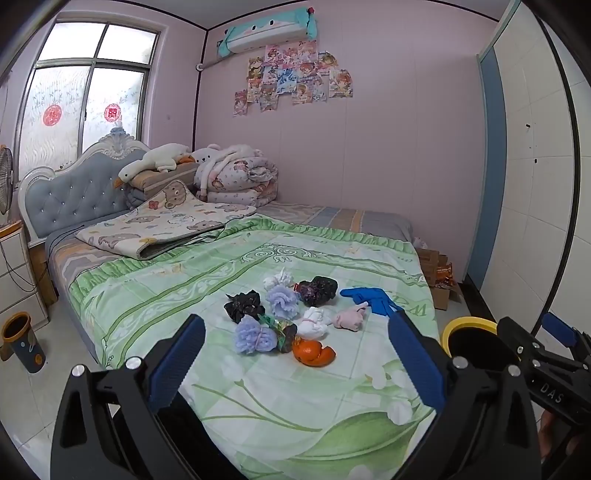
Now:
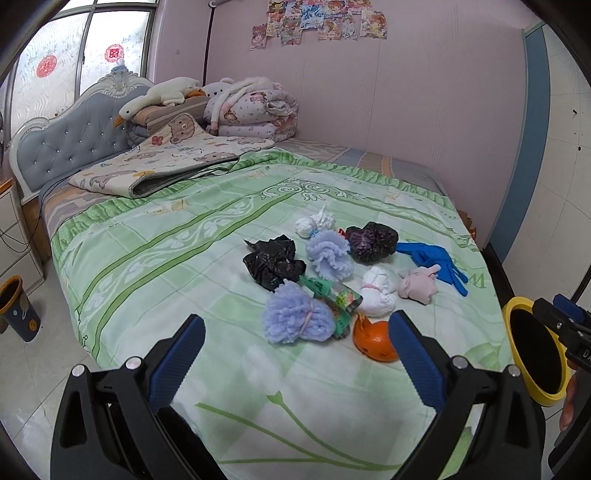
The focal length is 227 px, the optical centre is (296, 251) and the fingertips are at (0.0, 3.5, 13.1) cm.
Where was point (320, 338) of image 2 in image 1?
[267, 348]
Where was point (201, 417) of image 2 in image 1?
[194, 392]
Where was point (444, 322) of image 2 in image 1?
[369, 343]
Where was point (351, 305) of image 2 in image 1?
[287, 330]
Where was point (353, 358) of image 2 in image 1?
[292, 363]
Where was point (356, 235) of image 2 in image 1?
[303, 287]
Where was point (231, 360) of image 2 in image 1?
[214, 363]
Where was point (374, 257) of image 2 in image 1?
[317, 301]
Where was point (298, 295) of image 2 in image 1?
[252, 323]
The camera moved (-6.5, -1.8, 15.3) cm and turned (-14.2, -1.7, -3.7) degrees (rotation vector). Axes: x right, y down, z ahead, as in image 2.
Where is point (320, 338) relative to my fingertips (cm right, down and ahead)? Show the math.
In image 1: (267, 348)
Lens distortion: too large to triangulate
Depth: about 20.6 cm
Right of the camera: about 2.3 cm
Down from the camera: about 8.3 cm
From the fingertips = (right, down, depth) - fingertips = (2.3, 8.3, 20.6) - (0.0, 3.5, 13.1) = (2.3, 4.8, 7.5) cm
Would closing now pinch that exact spot? no
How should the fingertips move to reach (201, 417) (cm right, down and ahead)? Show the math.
In image 1: (194, 392)
Lens distortion: noticeable, but triangulation still works here
Corrected for the turn = (194, 392) rotated by (14.2, 1.7, 3.7) degrees = (206, 316)
Shift in y = 316 - 417 = -101 px
Pixels from centre = 316 - 251 = 65 px
Depth = (focal length * move down - pixels from centre * move ahead) / shift = (227 * (-1.8) - 65 * 15.3) / (-101) = (-408.6 - 994.5) / (-101) = -1403.1 / (-101) = 13.9 cm
Right of the camera: about -7.9 cm
Down from the camera: about 13.8 cm
From the fingertips = (right, down, depth) - fingertips = (-7.9, 13.8, 13.9) - (0.0, 3.5, 13.1) = (-7.9, 10.3, 0.8) cm
Would closing now pinch that exact spot? no
